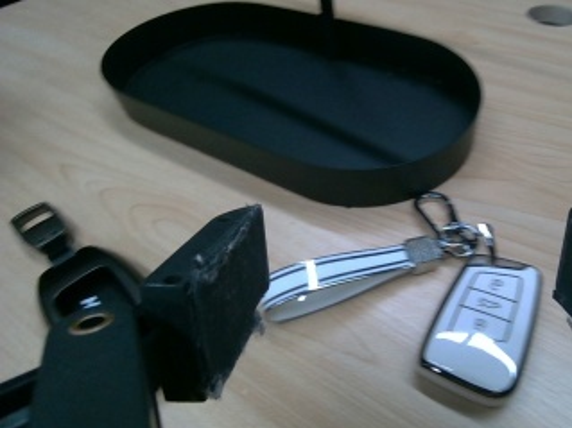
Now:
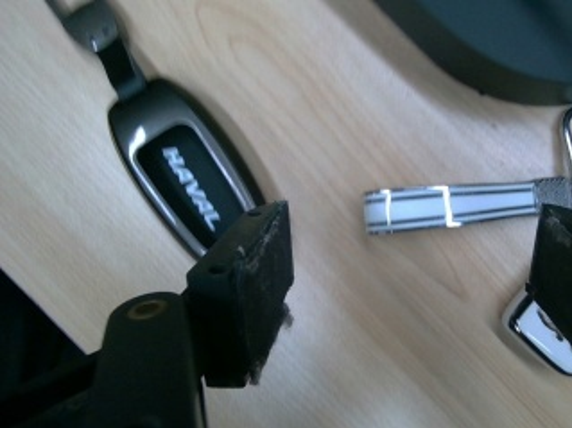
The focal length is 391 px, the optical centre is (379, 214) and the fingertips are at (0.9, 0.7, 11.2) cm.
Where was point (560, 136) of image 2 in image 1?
[417, 216]
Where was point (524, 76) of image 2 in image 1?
[358, 170]
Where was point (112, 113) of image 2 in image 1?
[42, 277]
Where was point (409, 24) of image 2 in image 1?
[280, 175]
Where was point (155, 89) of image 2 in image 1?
[84, 252]
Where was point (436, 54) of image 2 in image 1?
[305, 189]
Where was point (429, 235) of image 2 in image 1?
[329, 315]
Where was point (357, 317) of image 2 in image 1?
[269, 413]
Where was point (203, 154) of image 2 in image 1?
[119, 295]
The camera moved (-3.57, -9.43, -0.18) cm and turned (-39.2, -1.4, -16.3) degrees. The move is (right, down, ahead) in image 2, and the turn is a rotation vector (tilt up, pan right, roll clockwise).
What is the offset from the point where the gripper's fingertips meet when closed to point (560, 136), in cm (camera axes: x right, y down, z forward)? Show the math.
Match in image 1: (417, 216)
Lens distortion: small
Without the rotation = (417, 216) rotated by (39.2, 1.4, 16.3) degrees = (482, -79)
Shift in y = -79 - 136 = -215 px
Pixels from centre = -79 - 214 = -293 px
Depth = (focal length * move down - pixels from centre * move ahead) / shift = (391 * (-9.43) - (-293) * (-0.18)) / (-215) = (-3687.13 - 52.74) / (-215) = -3739.87 / (-215) = 17.4 cm
Right of the camera = (x - centre x) * depth / focal length = (560 - 379) * 17.4 / 391 = 8.1 cm
Down from the camera = (y - centre y) * depth / focal length = (136 - 214) * 17.4 / 391 = -3.5 cm
From the fingertips = (right, down, depth) - fingertips = (8.1, -3.5, 17.4) - (0.9, 0.7, 11.2) = (7.2, -4.2, 6.2) cm
Between the fingers? no
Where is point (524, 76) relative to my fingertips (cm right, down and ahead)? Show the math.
Match in image 1: (358, 170)
Lens distortion: small
Without the rotation = (358, 170) rotated by (39.2, 1.4, 16.3) degrees = (430, -186)
Shift in y = -186 - 76 = -262 px
Pixels from centre = -186 - 214 = -400 px
Depth = (focal length * move down - pixels from centre * move ahead) / shift = (391 * (-9.43) - (-400) * (-0.18)) / (-262) = (-3687.13 - 72) / (-262) = -3759.13 / (-262) = 14.3 cm
Right of the camera = (x - centre x) * depth / focal length = (524 - 379) * 14.3 / 391 = 5.3 cm
Down from the camera = (y - centre y) * depth / focal length = (76 - 214) * 14.3 / 391 = -5.0 cm
From the fingertips = (right, down, depth) - fingertips = (5.3, -5.0, 14.3) - (0.9, 0.7, 11.2) = (4.4, -5.7, 3.1) cm
Between the fingers? no
